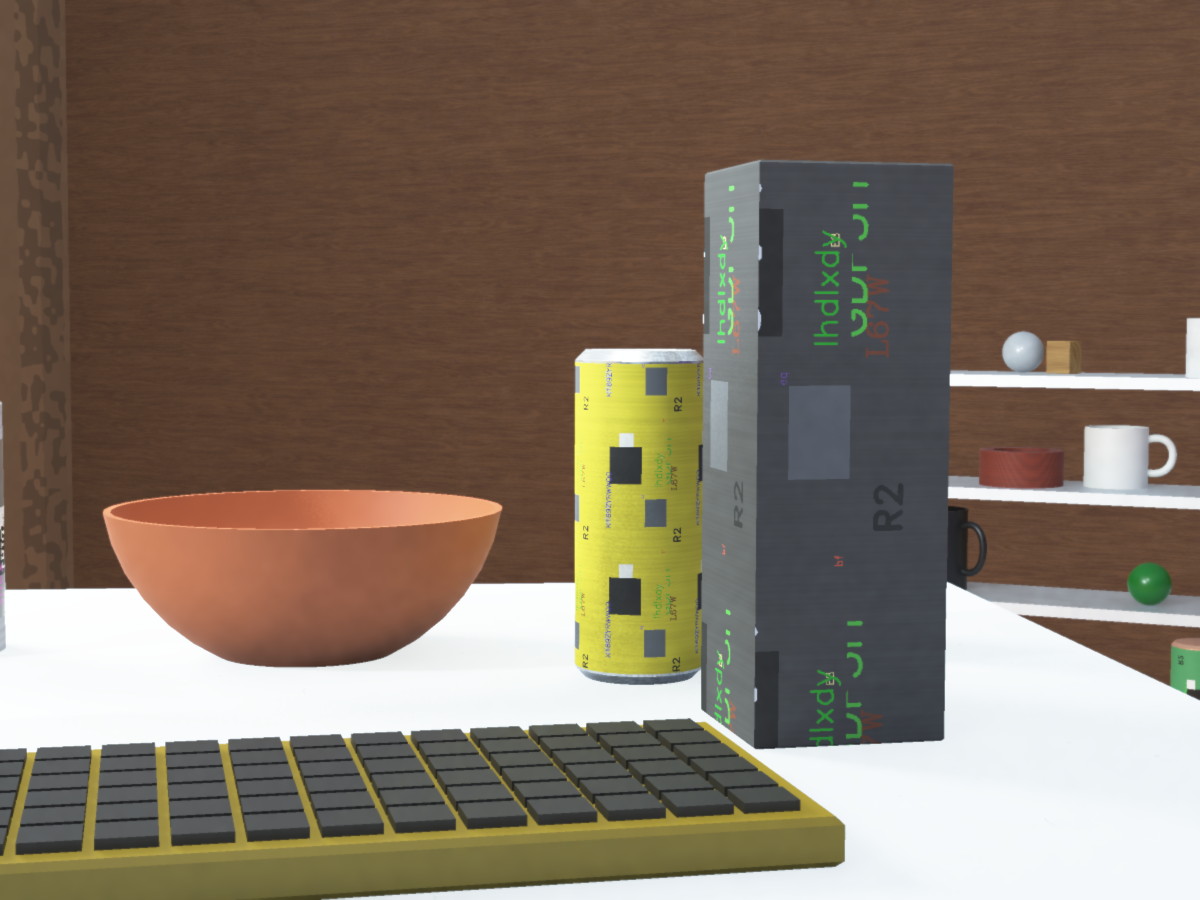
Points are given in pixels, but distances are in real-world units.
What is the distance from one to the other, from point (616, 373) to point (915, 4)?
3.654m

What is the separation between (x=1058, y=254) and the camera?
4.154m

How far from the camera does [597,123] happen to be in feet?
15.082

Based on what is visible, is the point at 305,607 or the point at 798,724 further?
the point at 305,607

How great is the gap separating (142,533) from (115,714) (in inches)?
3.67

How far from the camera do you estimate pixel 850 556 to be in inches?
26.78

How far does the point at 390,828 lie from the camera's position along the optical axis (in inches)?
20.48

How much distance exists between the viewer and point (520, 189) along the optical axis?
4695 mm

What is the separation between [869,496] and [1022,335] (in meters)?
2.117

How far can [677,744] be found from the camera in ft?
2.004

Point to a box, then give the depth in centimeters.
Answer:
[826, 451], 67.6 centimeters

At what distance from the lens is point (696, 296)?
4.516m

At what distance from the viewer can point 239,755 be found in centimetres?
59.1

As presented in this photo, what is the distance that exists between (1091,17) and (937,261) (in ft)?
11.903

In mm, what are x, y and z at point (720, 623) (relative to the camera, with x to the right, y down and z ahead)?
(44, 63, 716)

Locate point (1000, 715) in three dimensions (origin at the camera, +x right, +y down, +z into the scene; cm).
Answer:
(14.9, 9.9, 73.7)

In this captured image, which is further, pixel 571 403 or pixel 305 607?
pixel 571 403

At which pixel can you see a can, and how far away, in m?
(638, 515), 0.785 m

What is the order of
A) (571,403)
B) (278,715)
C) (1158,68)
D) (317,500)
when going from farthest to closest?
(571,403) → (1158,68) → (317,500) → (278,715)
